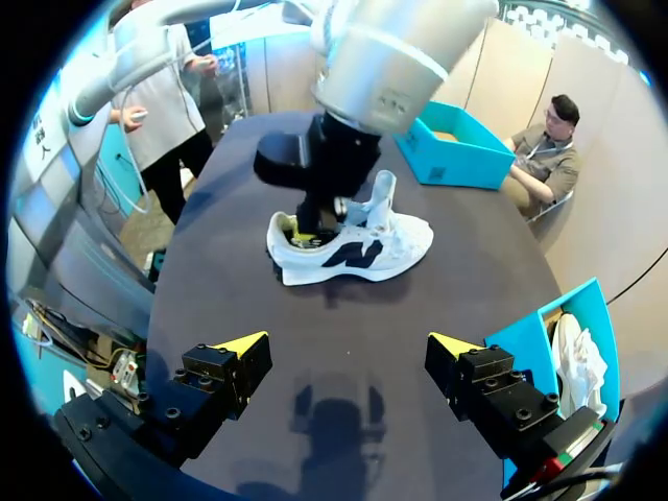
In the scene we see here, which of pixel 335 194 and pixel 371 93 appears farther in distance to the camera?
pixel 335 194

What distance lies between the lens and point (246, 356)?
0.280 feet

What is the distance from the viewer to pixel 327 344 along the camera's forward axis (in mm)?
318

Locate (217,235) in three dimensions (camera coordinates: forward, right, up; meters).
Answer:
(0.419, -0.286, 0.047)

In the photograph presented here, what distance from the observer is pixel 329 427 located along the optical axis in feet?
0.81

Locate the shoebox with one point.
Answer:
[544,346]

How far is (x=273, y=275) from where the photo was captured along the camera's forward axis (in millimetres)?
377

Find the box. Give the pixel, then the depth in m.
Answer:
(458, 157), 0.467 m

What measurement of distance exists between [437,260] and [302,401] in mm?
351

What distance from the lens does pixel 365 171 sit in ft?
0.69

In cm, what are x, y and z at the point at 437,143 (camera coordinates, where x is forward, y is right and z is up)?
(43.3, 20.7, 26.3)

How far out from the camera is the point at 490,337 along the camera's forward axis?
32.3cm

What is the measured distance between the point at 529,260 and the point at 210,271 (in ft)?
2.44

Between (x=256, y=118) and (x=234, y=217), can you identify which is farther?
(x=256, y=118)

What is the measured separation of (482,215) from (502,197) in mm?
164

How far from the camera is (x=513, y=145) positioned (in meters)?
1.04

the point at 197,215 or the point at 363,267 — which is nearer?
the point at 363,267

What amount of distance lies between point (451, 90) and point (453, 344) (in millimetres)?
2642

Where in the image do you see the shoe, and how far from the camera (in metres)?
[350,248], 0.324 metres

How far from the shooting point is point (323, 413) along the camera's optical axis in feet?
0.85
